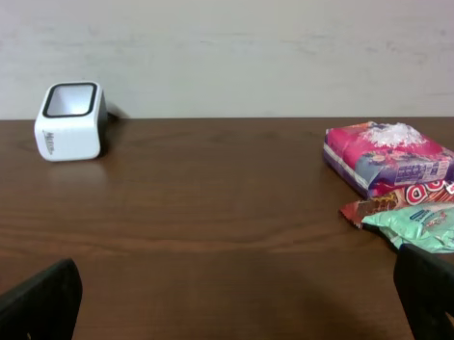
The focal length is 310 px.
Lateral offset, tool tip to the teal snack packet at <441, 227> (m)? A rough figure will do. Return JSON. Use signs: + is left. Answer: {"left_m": -0.21}
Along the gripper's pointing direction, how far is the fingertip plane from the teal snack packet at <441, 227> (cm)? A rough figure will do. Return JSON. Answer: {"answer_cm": 18}
